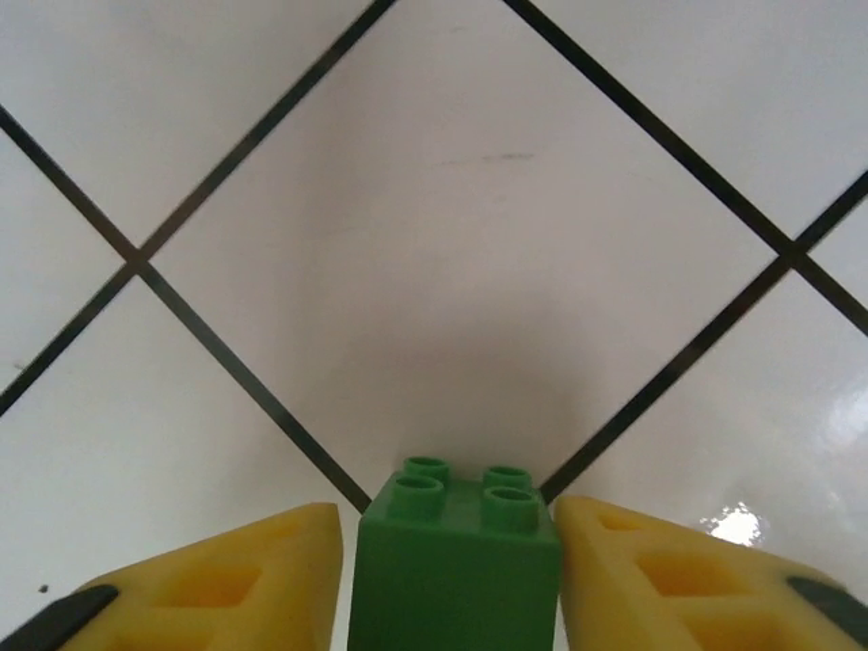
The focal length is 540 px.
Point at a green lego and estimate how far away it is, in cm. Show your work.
Position in the image: (456, 555)
Opposite edges: (357, 554), (560, 554)
Span in pixels = 560 - 357 = 203 px
Real span ≈ 3.0 cm
Distance from the camera = focal length · real span / span in pixels = 540 · 3.0 / 203 = 8.0 cm
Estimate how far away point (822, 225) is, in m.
0.108
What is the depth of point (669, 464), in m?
0.109
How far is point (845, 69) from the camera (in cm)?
10.8
